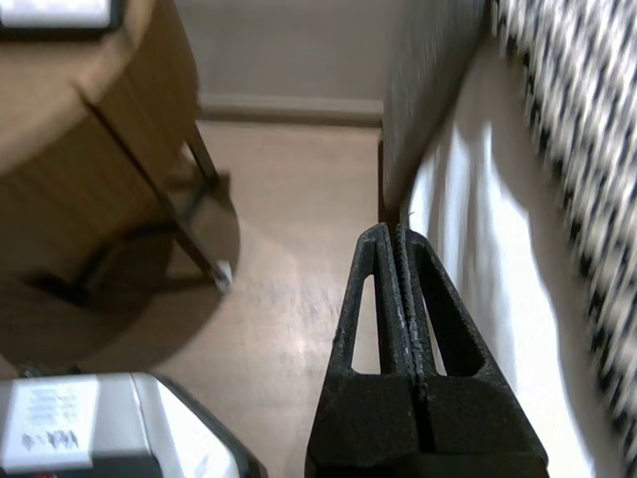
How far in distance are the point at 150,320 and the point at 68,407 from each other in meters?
0.334

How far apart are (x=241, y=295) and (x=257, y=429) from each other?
10.69 inches

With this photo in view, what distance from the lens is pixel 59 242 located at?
408mm

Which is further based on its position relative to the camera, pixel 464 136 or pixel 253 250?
pixel 253 250

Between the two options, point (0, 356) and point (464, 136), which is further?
point (0, 356)

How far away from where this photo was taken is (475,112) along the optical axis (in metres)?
0.407

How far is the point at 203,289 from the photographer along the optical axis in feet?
3.115

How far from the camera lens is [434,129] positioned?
0.489 metres

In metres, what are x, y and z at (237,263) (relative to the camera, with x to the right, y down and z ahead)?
(-0.179, 0.056, 0.972)

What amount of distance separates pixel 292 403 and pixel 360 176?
0.542 m

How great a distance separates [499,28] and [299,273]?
0.687 metres

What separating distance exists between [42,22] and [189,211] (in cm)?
60.9

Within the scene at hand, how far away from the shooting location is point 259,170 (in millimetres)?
1063

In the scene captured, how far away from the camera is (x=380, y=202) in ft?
3.367

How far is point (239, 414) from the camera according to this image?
2.770 feet

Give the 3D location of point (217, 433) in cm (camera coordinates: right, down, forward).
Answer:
(-13.3, 25.7, 57.4)

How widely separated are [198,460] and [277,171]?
674 mm

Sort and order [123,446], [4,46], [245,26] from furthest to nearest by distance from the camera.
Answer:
[245,26]
[123,446]
[4,46]

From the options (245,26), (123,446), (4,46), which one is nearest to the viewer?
(4,46)

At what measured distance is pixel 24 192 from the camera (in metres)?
0.347

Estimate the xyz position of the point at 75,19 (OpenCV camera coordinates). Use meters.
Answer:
(-0.181, -0.163, 0.329)

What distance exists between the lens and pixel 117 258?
978 mm
